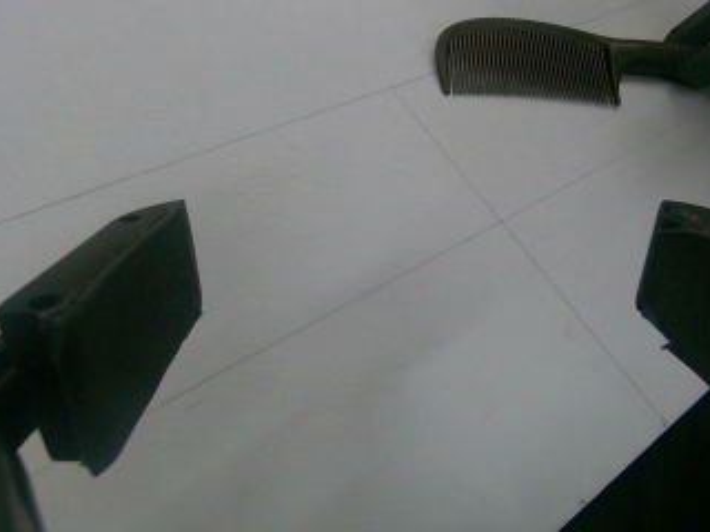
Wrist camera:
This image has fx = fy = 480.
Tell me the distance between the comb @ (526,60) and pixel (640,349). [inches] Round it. 7
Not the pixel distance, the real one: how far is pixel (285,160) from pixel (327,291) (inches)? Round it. 3
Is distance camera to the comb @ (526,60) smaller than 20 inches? Yep.
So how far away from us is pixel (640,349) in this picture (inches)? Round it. 8
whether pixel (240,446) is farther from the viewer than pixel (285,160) Nope.
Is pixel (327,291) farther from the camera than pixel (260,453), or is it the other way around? pixel (327,291)
